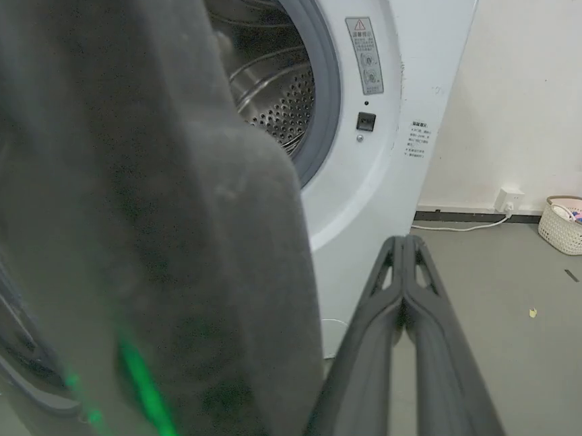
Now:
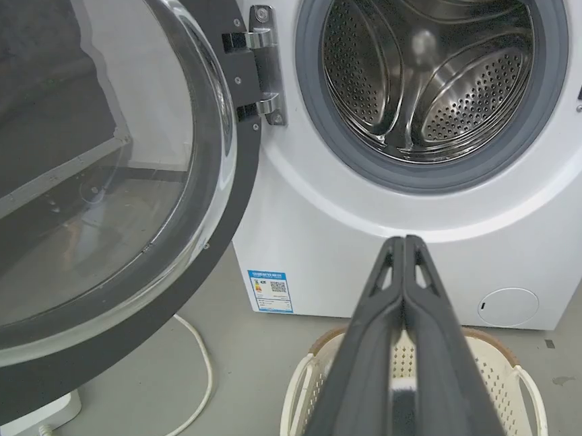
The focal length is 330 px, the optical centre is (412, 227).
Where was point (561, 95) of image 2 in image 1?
[339, 123]
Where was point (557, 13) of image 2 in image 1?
[319, 37]
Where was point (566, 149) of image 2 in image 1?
[352, 178]
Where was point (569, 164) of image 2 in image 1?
[357, 193]
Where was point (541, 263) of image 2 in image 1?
[344, 292]
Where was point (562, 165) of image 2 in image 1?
[350, 195]
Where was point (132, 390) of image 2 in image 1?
out of view
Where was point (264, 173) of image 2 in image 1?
out of view
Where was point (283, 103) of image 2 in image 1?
out of view
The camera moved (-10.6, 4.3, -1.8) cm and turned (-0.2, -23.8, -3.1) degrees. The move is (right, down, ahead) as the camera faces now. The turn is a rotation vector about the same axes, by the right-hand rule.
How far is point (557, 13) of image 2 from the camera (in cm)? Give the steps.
In image 1: (319, 37)
Lens distortion: too large to triangulate
Depth by eye ≈ 36.5 cm
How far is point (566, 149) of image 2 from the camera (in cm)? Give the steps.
In image 1: (352, 178)
Lens distortion: small
Corrected for the turn = (352, 178) rotated by (0.2, 23.8, 3.1) degrees = (494, 177)
Parallax in x = 494 - 566 = -72 px
Pixels from centre = 494 - 412 = 82 px
Depth = (focal length · move right - pixels from centre · move ahead) / parallax = (330 · (-10.6) - 82 · (-1.8)) / (-72) = (-3498 - (-147.6)) / (-72) = -3350.4 / (-72) = 46.5 cm
